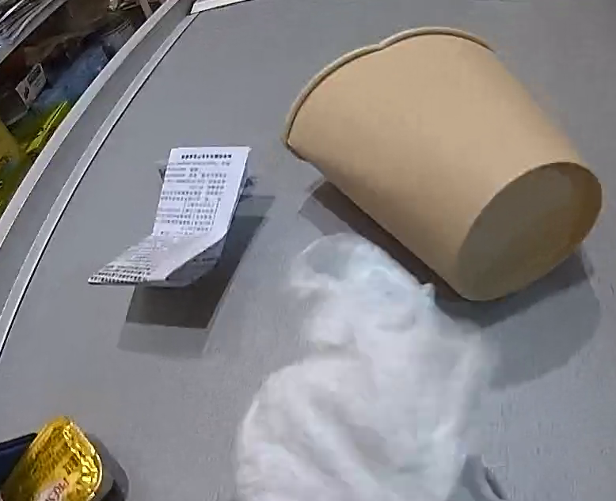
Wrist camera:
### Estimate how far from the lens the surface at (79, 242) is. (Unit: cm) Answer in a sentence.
The surface at (79, 242) has a depth from the camera of 21.9 cm.

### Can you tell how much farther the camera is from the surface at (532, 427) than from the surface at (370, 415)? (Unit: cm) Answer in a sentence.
The surface at (532, 427) sits deeper in the scene than the surface at (370, 415), by 2.3 cm.

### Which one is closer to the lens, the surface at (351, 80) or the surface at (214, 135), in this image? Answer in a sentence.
Comparing how far the surface at (351, 80) and the surface at (214, 135) are from the camera, the nearer is the surface at (351, 80).

